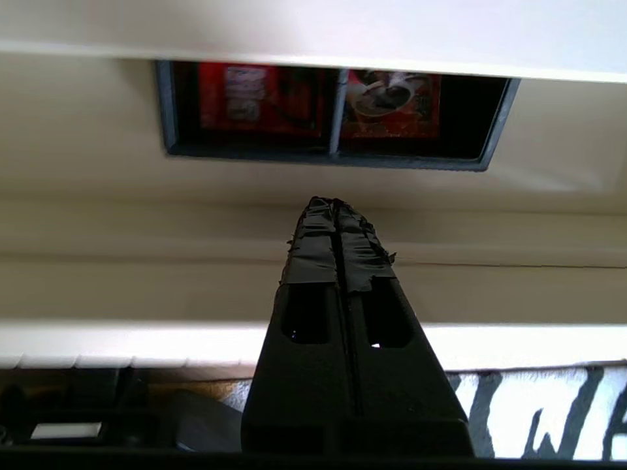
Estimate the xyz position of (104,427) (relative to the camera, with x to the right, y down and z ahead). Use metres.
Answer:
(-0.233, 0.215, 0.452)

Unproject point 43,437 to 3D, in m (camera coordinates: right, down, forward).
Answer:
(-0.297, 0.222, 0.442)

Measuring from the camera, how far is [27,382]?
0.494 m

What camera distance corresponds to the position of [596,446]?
2.470ft

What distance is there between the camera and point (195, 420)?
48.3cm

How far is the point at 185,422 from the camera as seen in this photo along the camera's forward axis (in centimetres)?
47.4

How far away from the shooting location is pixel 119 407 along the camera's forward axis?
19.14 inches

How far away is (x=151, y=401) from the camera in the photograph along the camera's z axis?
0.510 metres

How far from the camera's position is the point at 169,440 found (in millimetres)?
444

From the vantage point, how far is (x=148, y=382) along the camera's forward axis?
532 millimetres

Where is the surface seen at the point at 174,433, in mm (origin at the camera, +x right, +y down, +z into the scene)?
(-154, 219, 453)

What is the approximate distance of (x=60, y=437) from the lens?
44.3cm
